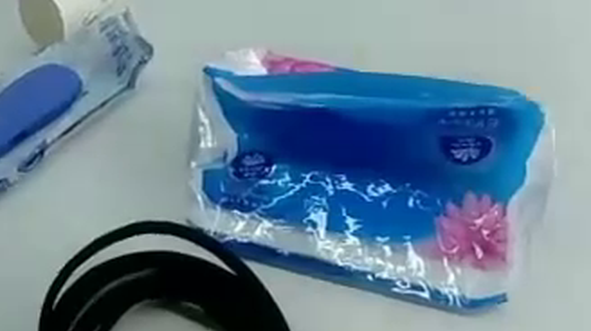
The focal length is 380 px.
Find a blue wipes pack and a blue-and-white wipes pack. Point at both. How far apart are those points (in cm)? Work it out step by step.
Blue wipes pack: pixel (393, 184), depth ≈ 14.1 cm
Blue-and-white wipes pack: pixel (0, 139), depth ≈ 20.4 cm
Difference across the image ≈ 23.0 cm
Depth difference = 20.4 − 14.1 = 6.3 cm
Total distance = √(difference across the image² + depth difference²) = √(23.0² + 6.3²) = 23.8 cm
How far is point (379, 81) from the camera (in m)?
0.13
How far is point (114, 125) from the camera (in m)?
0.20
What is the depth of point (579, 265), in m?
0.12
